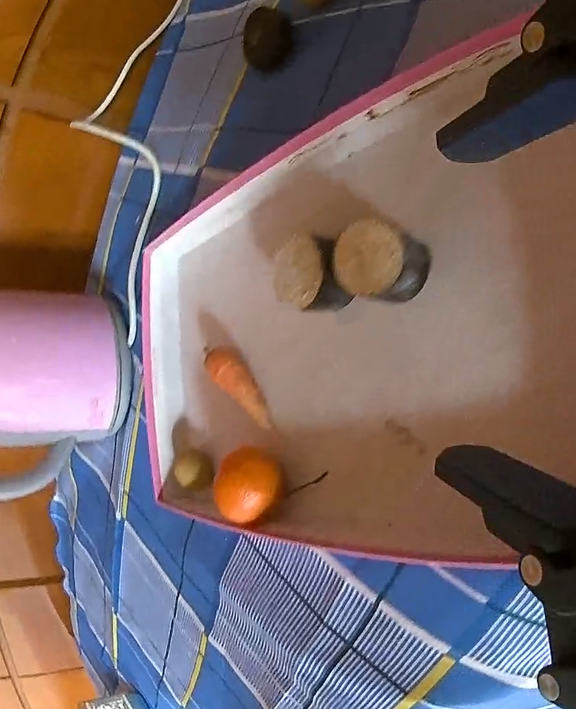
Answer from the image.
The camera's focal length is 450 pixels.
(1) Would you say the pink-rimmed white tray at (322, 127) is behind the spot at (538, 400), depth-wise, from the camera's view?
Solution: yep
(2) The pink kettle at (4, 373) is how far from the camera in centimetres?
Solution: 31.4 cm or so.
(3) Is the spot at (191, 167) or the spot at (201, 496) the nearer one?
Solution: The spot at (201, 496) is in front.
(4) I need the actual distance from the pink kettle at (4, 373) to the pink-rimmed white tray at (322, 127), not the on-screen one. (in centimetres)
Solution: Around 30.8 cm, point to point.
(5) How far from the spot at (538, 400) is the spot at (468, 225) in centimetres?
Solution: Roughly 7.4 cm in a straight line.
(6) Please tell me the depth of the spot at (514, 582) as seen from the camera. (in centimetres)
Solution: Depth: 14.1 cm.
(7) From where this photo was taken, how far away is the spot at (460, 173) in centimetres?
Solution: Estimated at 16.2 cm.
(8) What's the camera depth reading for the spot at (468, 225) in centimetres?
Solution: It's roughly 16.0 cm from the lens.
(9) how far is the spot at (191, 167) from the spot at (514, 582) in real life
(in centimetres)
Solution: It's about 34.7 cm.
